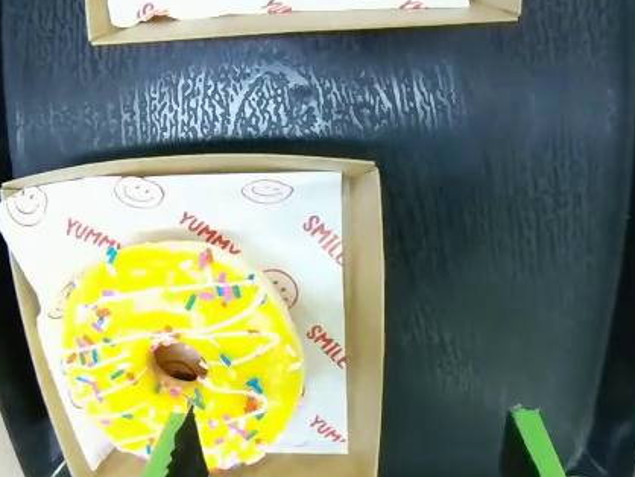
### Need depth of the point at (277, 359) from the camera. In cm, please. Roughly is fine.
It's 18cm away.

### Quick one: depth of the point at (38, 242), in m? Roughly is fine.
The depth is 0.18m.

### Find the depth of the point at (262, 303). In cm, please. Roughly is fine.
17cm, roughly.

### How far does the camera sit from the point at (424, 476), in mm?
The depth is 238mm.

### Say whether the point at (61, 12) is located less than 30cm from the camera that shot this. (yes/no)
Yes.

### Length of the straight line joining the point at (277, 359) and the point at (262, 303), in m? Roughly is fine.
Close to 0.02m.

